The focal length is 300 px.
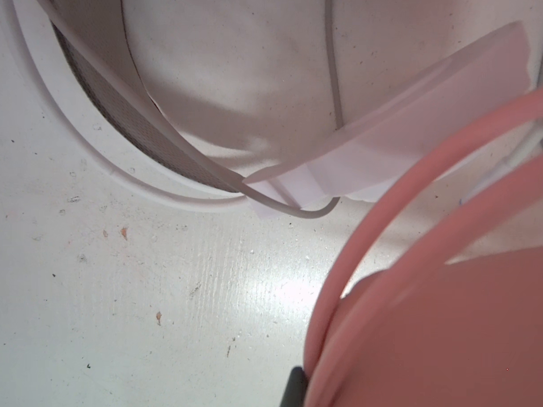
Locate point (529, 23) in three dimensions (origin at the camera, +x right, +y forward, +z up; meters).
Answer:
(0.154, 0.163, 0.100)

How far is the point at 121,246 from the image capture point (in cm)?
21.8

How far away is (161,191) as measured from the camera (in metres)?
0.206

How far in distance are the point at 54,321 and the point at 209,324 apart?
10.9cm

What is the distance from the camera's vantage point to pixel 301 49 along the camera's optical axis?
17.8 cm

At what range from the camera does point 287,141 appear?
191 mm

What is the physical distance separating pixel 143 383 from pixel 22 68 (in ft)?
0.705

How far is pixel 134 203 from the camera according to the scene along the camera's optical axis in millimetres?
209

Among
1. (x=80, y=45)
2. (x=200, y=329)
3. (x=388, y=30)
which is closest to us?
(x=80, y=45)

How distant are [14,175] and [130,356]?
5.47 inches

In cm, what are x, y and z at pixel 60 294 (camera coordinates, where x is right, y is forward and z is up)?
(-14.6, 23.0, -6.0)

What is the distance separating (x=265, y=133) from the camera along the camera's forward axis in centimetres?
19.1

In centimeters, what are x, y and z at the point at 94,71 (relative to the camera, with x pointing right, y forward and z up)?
(-7.8, 15.0, 5.6)

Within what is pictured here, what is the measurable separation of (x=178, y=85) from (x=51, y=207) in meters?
0.112

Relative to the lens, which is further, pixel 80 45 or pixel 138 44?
pixel 138 44

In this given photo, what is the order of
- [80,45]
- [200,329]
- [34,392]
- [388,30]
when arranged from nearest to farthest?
[80,45], [388,30], [200,329], [34,392]

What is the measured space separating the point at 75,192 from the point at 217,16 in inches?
5.33

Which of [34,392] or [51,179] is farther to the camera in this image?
[34,392]

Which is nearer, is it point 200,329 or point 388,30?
point 388,30

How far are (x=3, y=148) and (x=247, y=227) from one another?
152 millimetres

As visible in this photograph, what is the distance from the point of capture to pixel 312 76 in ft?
0.593

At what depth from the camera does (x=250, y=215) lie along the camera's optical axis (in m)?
0.205

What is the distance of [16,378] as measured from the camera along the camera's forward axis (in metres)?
0.252
